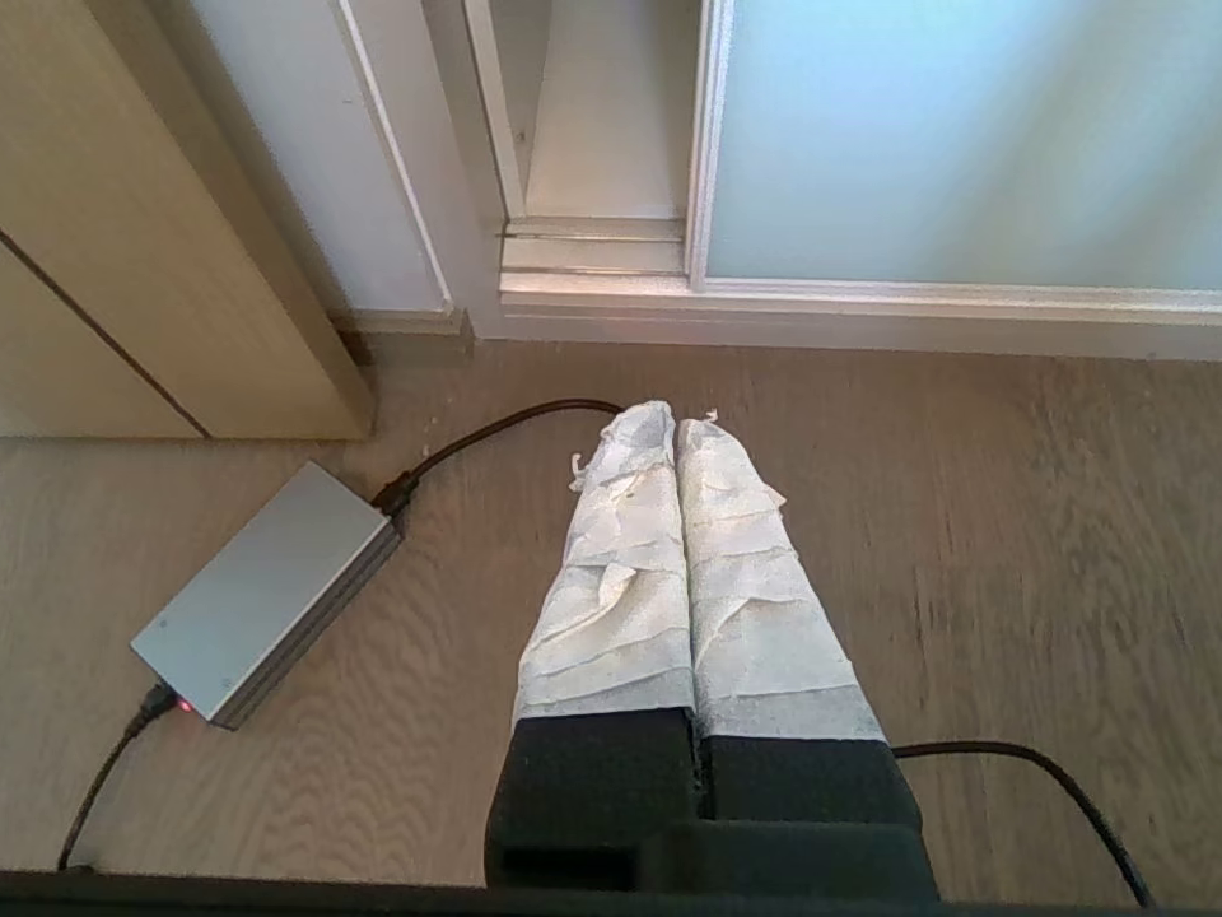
Teleop here, how wide is the small grey box at pixel 256,606 so I can set the jaws?
4.3 in.
Give me the longest visible dimension of the small grey box at pixel 256,606.
8.1 in.
